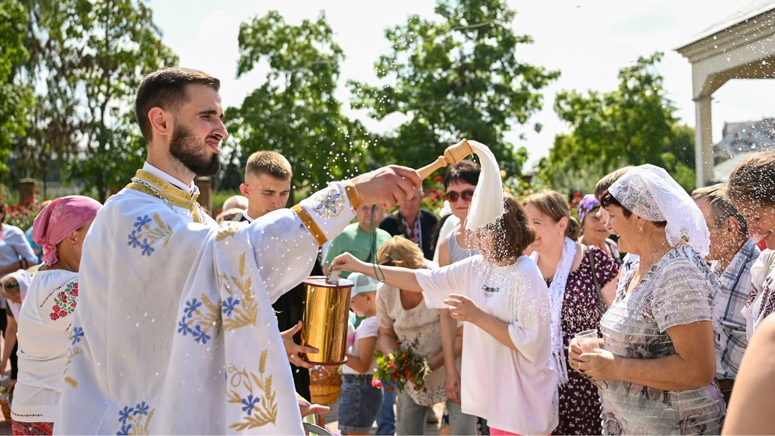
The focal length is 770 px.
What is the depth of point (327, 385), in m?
4.58
